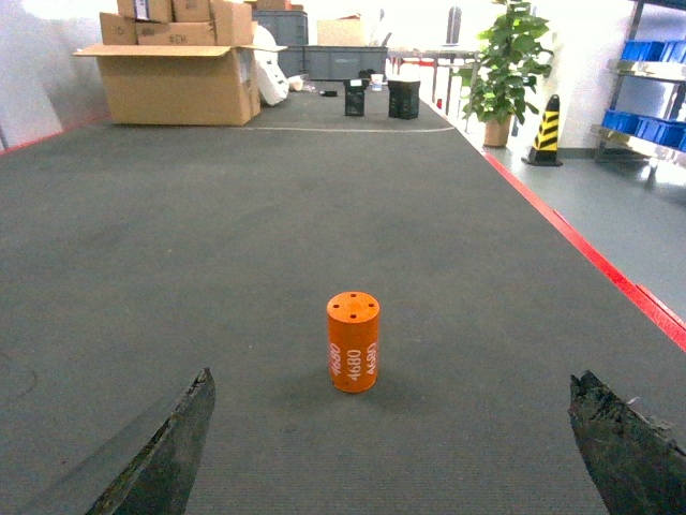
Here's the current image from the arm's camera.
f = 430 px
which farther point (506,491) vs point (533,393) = Point (533,393).
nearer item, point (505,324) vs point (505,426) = Point (505,426).
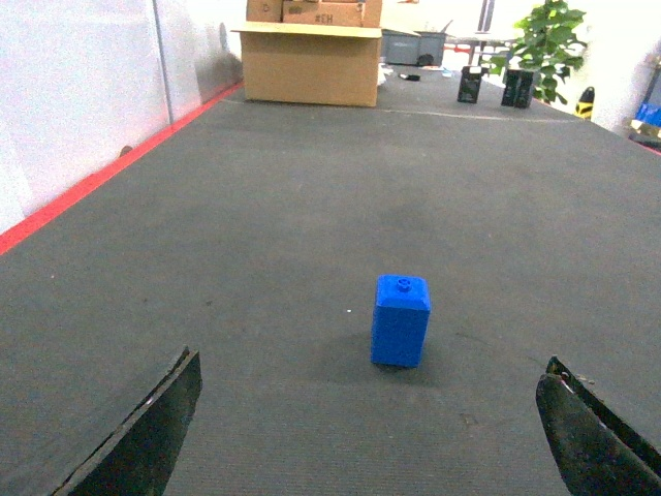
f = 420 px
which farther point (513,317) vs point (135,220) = Point (135,220).
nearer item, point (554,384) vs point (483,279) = Point (554,384).
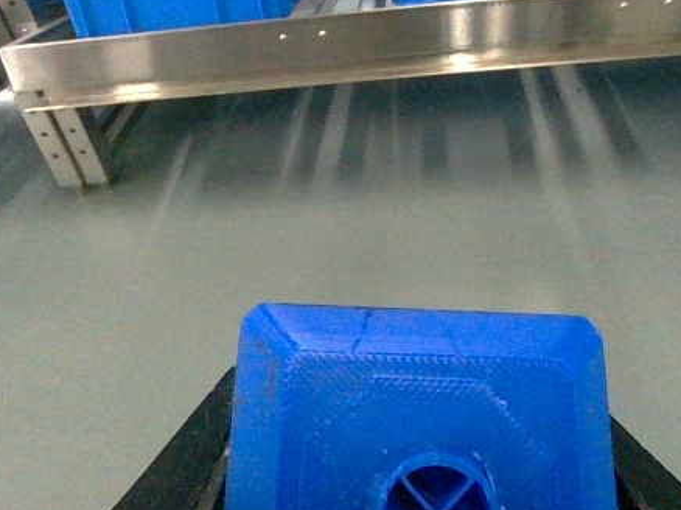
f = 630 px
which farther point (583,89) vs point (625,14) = Point (583,89).
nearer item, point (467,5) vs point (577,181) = Point (467,5).
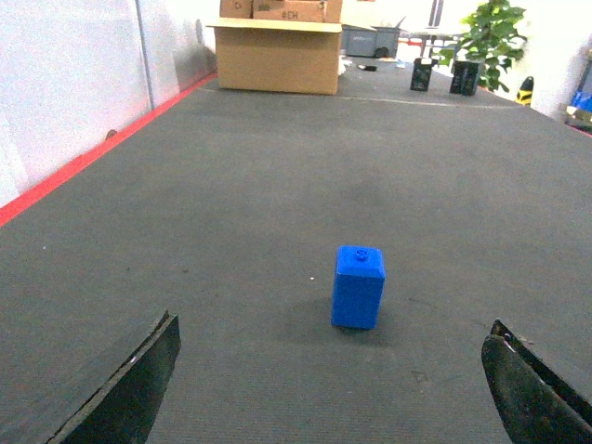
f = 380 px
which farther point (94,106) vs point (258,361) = Point (94,106).
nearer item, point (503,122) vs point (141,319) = Point (141,319).
